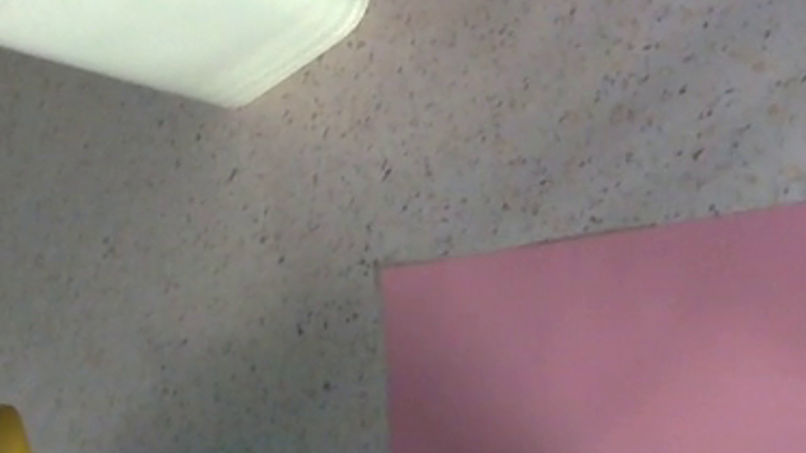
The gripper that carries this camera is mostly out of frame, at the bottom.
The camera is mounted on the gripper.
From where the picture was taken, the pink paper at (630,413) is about 0.309 m away.
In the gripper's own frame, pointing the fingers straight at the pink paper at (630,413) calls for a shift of 0.071 m right and 0.157 m down.
